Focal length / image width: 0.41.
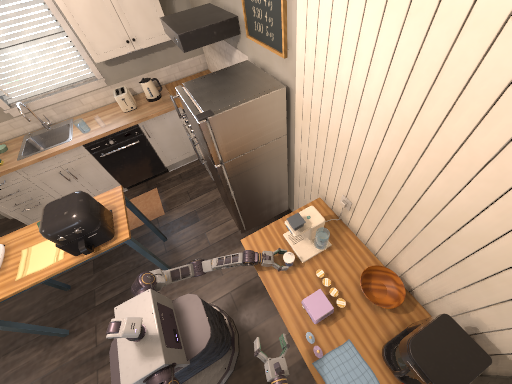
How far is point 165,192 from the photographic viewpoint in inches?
115.63

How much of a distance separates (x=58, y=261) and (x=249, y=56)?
1.988 m

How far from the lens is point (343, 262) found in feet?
4.440

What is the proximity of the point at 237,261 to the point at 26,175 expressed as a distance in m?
2.545

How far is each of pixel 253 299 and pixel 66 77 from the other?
3047mm

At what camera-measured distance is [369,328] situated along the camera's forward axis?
3.725ft

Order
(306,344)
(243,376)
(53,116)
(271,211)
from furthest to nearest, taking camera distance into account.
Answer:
(53,116)
(271,211)
(243,376)
(306,344)

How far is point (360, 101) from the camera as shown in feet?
3.100

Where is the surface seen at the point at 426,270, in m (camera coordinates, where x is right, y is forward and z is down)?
(0.804, 1.037, 0.370)

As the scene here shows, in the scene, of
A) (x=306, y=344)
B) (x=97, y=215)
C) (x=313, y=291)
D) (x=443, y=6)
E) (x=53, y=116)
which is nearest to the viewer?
(x=443, y=6)

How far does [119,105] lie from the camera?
8.078ft

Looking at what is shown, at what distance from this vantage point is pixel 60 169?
2410 mm

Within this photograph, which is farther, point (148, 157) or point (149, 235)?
point (148, 157)

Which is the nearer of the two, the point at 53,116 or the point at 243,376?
the point at 243,376

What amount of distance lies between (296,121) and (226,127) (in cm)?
48.2

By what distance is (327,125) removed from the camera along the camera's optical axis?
121.5 centimetres

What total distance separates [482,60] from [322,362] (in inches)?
51.27

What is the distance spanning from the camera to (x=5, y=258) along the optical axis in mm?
1523

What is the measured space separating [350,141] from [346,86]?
26.3 cm

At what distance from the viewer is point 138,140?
2.586m

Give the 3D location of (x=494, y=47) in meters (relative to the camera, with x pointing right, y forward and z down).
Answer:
(0.565, 0.520, -0.342)

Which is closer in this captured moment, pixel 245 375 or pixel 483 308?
pixel 483 308

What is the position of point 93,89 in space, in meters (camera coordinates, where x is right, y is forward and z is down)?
(-1.876, 2.537, -1.183)
